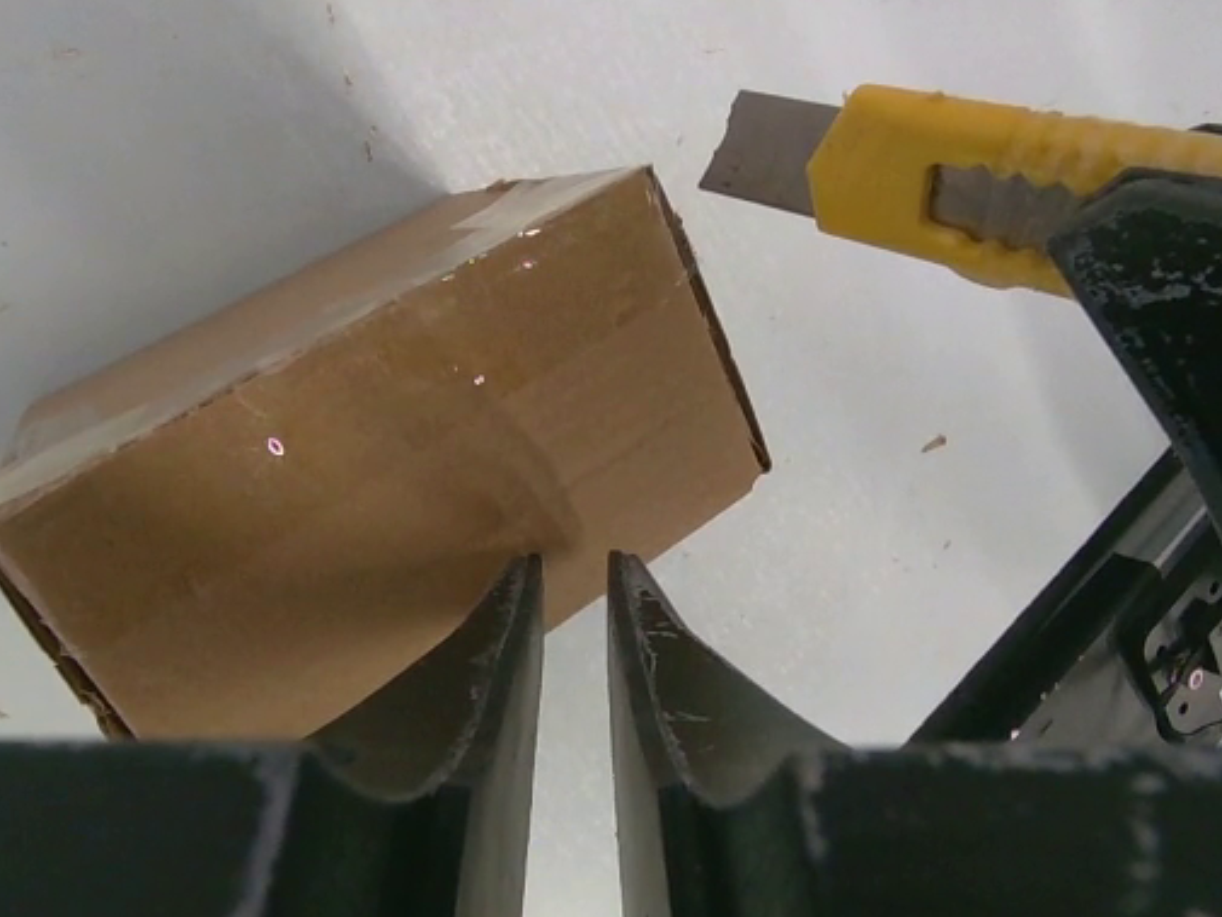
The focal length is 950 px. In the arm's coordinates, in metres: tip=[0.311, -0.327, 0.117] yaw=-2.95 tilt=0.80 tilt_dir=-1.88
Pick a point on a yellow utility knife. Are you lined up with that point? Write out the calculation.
Yellow utility knife: pixel (966, 185)
Going straight down, the gripper lands at: (555, 545)
Error right in the image ≈ 0.037 m
Error up in the image ≈ 0.055 m
Image right, in the arm's axes = (cos(yaw), sin(yaw)) = (cos(-2.95), sin(-2.95)) = (-0.982, -0.190)
Image up, in the arm's axes = (-sin(yaw), cos(yaw)) = (0.190, -0.982)
Move = error right * image right + error up * image up = 0.037 * (-0.982, -0.190) + 0.055 * (0.190, -0.982) = (-0.026, -0.061) m
New position = tip + move = (0.311, -0.327) + (-0.026, -0.061) = (0.285, -0.388) m
Length of the move = sqrt((-0.026)^2 + (-0.061)^2) = 0.066 m
Lined up (within 0.02 m)? 0.066 >= 0.02, so no
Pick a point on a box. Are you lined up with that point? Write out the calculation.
Box: pixel (235, 528)
Going straight down, the gripper lands at: (555, 545)
Error right in the image ≈ -0.049 m
Error up in the image ≈ 0.010 m
Image right, in the arm's axes = (cos(yaw), sin(yaw)) = (cos(-2.95), sin(-2.95)) = (-0.982, -0.190)
Image up, in the arm's axes = (-sin(yaw), cos(yaw)) = (0.190, -0.982)
Move = error right * image right + error up * image up = -0.049 * (-0.982, -0.190) + 0.010 * (0.190, -0.982) = (0.050, -0.001) m
New position = tip + move = (0.311, -0.327) + (0.050, -0.001) = (0.361, -0.328) m
Length of the move = sqrt(0.050^2 + (-0.001)^2) = 0.050 m
Lined up (within 0.02 m)? 0.050 >= 0.02, so no
